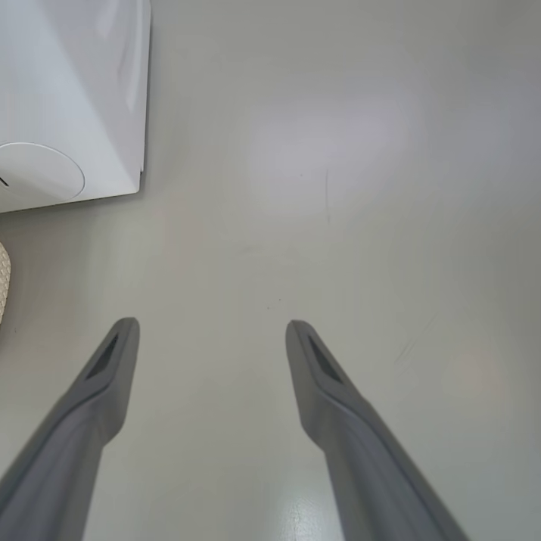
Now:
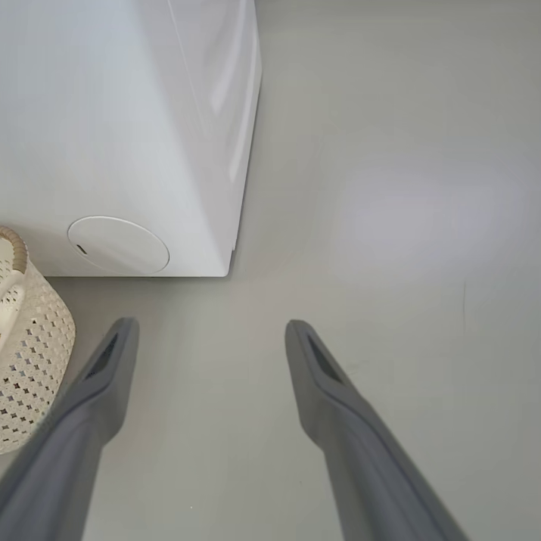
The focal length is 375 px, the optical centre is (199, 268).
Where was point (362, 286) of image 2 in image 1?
[251, 187]
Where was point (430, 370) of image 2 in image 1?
[302, 241]
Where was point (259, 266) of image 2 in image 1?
[167, 183]
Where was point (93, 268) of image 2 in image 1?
[17, 201]
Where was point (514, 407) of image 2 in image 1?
[361, 257]
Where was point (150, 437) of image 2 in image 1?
[90, 330]
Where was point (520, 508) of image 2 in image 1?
[365, 323]
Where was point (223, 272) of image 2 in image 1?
[135, 190]
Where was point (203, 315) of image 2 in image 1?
[123, 230]
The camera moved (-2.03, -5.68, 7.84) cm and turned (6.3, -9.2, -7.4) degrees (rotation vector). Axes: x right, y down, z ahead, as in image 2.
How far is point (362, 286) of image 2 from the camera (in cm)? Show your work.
Match in image 1: (251, 187)
Lens distortion: small
With the camera's turn undone = (251, 187) rotated by (-6.3, 9.2, 7.4) degrees = (320, 238)
Shift in y = 238 − 286 = -48 px
Pixels from centre = 238 − 268 = -30 px
Depth = (focal length × move down − pixels from centre × move ahead) ÷ shift = (375 × (-5.68) − (-30) × 7.84) ÷ (-48) = (-2130 − (-235.2)) ÷ (-48) = -1894.8 ÷ (-48) = 39.5 cm
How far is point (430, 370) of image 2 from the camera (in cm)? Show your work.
Match in image 1: (302, 241)
Lens distortion: small
With the camera's turn undone = (302, 241) rotated by (-6.3, 9.2, 7.4) degrees = (370, 300)
Shift in y = 300 − 370 = -70 px
Pixels from centre = 300 − 268 = 32 px
Depth = (focal length × move down − pixels from centre × move ahead) ÷ shift = (375 × (-5.68) − 32 × 7.84) ÷ (-70) = (-2130 − 250.88) ÷ (-70) = -2380.88 ÷ (-70) = 34.0 cm
